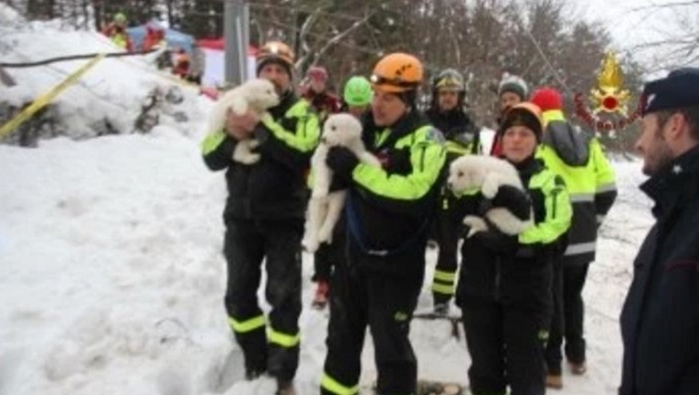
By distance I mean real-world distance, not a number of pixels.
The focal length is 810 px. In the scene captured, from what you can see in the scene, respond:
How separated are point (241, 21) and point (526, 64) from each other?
57.8 ft

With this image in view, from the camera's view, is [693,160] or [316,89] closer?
[693,160]

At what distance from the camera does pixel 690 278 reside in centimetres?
238

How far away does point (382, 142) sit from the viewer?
174 inches

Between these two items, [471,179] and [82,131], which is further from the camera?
[82,131]

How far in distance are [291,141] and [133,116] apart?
6.29m

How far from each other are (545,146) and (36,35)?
738 centimetres

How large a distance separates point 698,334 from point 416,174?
2010 mm

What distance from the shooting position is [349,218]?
4469mm

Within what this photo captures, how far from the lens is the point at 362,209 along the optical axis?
436cm

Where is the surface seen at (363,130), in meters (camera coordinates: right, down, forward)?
(0.08, -0.38, 4.56)

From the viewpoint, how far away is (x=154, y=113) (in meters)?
11.0

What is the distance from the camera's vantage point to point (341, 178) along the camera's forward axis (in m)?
4.43

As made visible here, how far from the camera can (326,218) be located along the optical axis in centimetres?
459

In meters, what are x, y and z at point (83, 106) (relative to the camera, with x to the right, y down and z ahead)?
(-3.19, -1.10, 9.70)

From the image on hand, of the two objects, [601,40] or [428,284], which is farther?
[601,40]

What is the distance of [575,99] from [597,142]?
3.78m

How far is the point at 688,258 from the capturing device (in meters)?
2.39

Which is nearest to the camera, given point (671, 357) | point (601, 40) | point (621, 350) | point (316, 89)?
point (671, 357)

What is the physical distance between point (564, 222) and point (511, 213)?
326 mm

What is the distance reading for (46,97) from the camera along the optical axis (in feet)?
30.3

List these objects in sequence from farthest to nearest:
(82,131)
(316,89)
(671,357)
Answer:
(82,131) > (316,89) > (671,357)

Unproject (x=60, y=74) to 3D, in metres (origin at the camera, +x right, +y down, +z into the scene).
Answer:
(-3.60, -1.53, 10.08)
